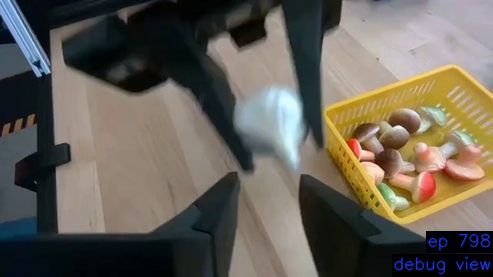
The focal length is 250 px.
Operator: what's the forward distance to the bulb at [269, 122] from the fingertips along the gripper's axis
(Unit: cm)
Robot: 1.2 centimeters.
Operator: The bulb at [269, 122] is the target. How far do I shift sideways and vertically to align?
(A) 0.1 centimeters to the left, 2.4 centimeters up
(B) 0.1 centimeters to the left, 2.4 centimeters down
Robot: (A) 0.1 centimeters to the left, 2.4 centimeters up
